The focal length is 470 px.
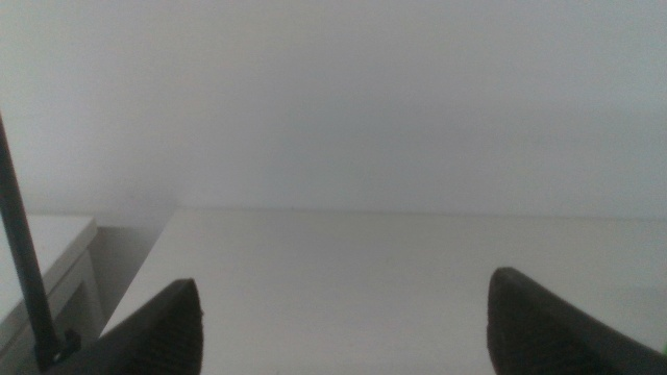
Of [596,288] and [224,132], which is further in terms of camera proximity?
[224,132]

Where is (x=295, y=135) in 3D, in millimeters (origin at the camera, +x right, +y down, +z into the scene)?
(-50, -69, 628)

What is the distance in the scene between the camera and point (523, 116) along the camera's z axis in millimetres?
617

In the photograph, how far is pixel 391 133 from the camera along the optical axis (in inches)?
24.65

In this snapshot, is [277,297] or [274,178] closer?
[277,297]

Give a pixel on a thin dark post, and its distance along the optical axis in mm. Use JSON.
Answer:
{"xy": [26, 270], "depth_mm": 428}

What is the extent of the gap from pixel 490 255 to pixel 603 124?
232mm

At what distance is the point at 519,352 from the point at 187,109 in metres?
0.58

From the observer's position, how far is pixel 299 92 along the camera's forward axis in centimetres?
60.6

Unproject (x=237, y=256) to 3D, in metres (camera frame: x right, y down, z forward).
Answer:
(-0.116, 0.084, 0.571)

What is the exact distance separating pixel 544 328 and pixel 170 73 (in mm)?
589

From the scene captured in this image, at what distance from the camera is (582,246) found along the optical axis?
2.008ft

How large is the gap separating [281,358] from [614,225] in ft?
1.68

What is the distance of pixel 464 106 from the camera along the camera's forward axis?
2.011ft

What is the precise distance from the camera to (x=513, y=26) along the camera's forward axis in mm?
575

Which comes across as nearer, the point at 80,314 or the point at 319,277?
the point at 319,277

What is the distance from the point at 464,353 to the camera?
1.427ft

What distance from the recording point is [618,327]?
1.542 feet
